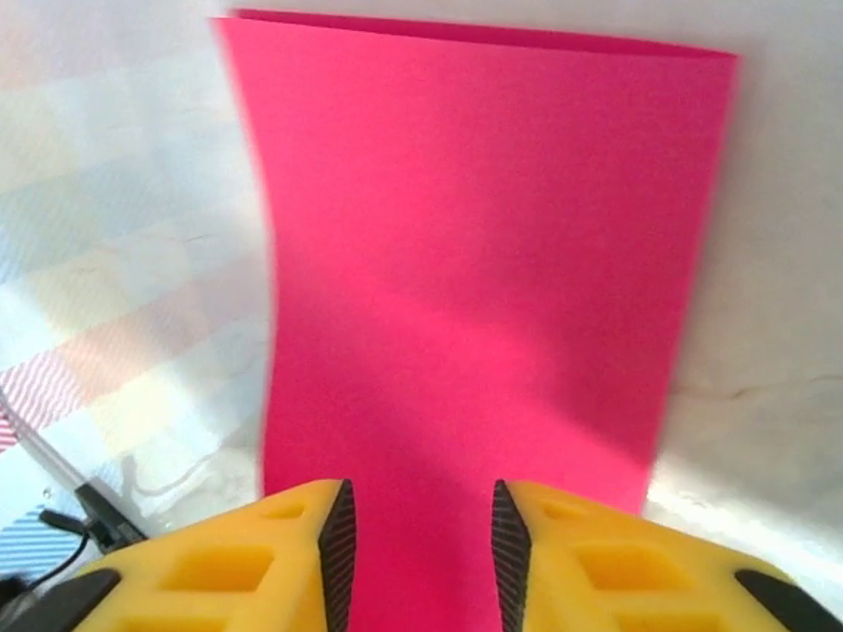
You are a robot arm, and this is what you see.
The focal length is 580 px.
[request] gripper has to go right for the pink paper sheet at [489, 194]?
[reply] yes
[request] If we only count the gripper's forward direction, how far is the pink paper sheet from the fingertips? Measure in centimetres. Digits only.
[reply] 2.3
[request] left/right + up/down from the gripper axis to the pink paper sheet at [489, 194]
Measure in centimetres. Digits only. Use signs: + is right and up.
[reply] [1.0, 4.5]
